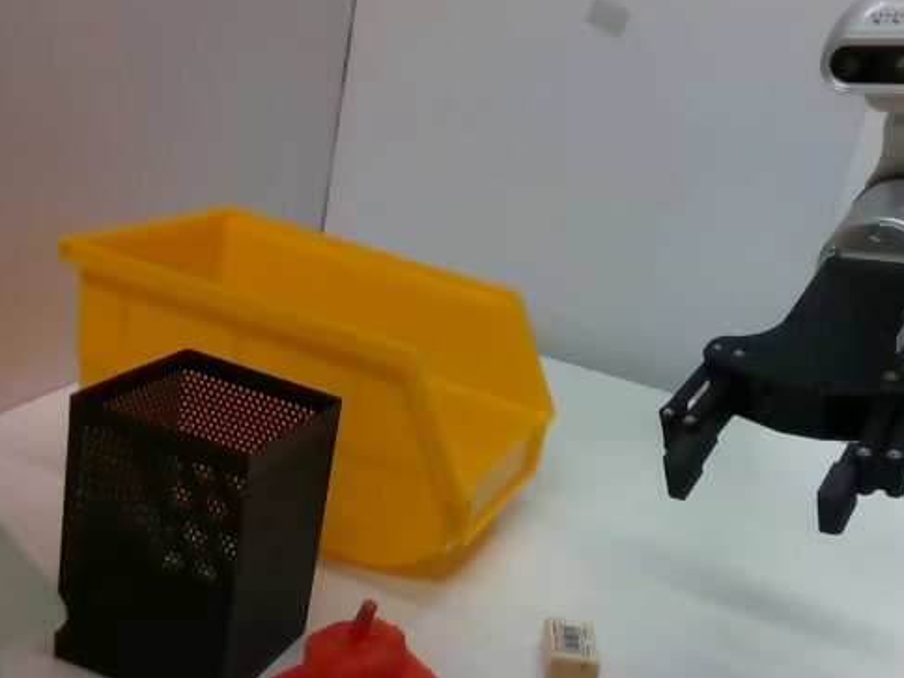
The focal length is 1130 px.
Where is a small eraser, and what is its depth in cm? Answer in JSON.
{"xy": [566, 643], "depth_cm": 49.7}
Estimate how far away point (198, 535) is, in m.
0.400
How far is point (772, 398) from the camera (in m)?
0.466
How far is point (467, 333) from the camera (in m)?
0.614
